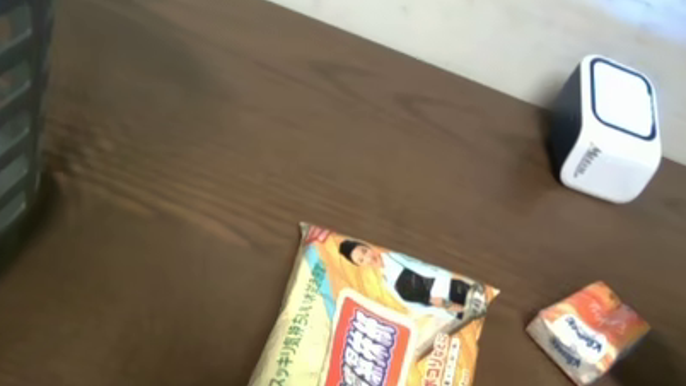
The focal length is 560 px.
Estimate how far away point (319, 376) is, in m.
0.244
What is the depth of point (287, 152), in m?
0.418
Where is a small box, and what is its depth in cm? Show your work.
Location: (589, 328)
Opposite edges: (559, 301), (617, 359)
Span in pixels = √((617 - 559)² + (359 - 301)²) = 82 px
Actual span ≈ 5.1 cm
Distance from the camera = focal length × actual span / span in pixels = 560 × 5.1 / 82 = 34.8 cm
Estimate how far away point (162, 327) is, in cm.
29.0
